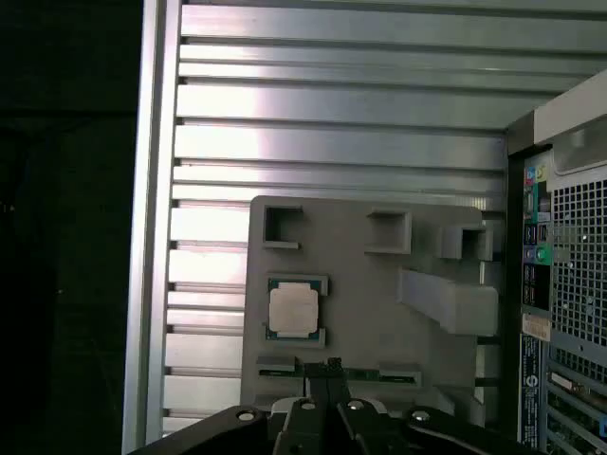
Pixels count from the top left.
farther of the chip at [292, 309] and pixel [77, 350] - pixel [77, 350]
